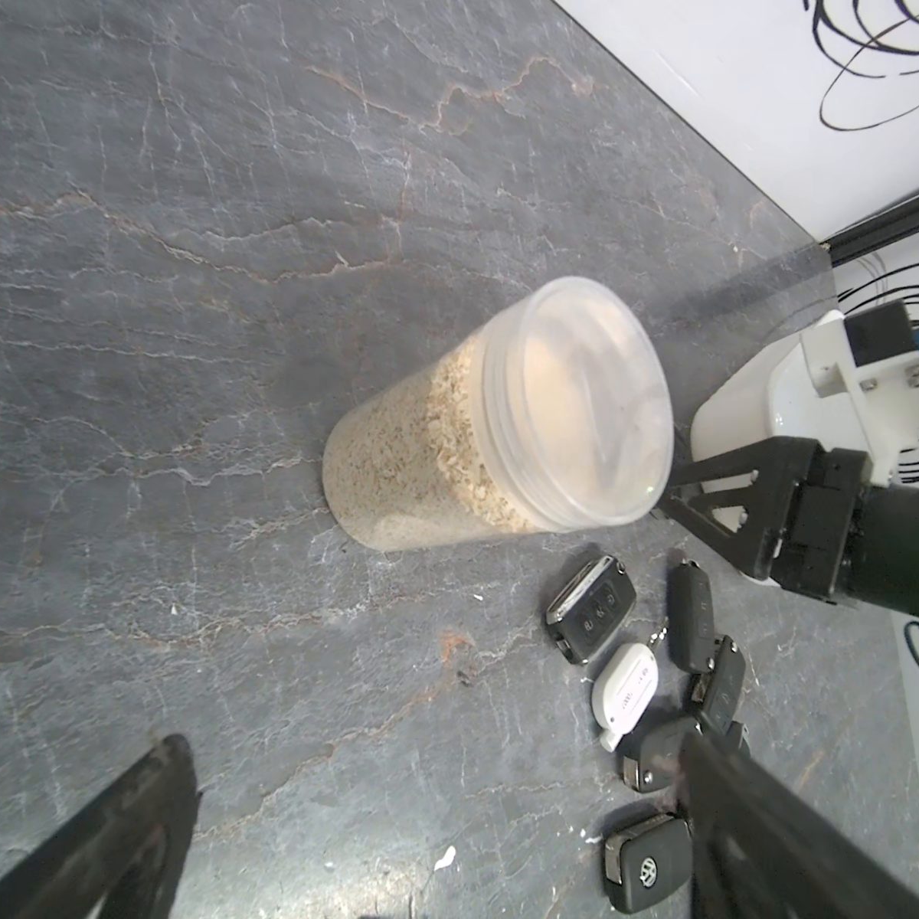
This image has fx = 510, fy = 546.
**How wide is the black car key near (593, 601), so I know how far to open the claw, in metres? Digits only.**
0.035

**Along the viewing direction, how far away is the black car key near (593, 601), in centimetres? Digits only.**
27.7

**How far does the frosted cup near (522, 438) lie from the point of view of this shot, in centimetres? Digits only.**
12.1

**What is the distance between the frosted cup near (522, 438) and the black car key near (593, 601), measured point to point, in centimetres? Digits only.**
18.4

